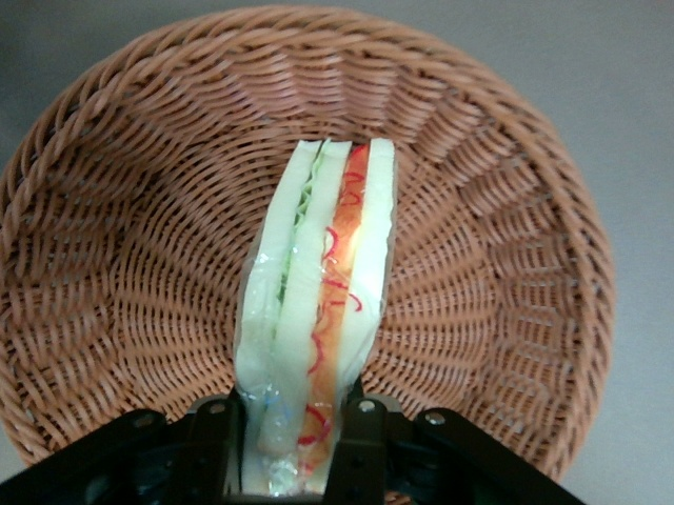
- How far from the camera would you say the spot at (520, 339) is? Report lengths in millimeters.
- 217 millimetres
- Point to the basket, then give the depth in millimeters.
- (125, 263), 221 millimetres
